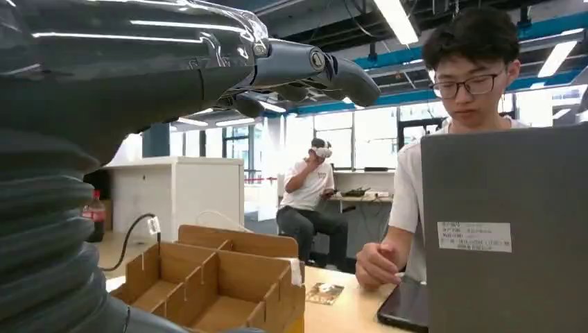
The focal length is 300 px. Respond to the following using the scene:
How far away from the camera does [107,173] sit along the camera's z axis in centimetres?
108.9

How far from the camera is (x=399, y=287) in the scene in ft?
1.675

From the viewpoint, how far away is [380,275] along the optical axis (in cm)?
49.4

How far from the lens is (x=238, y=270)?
1.081ft
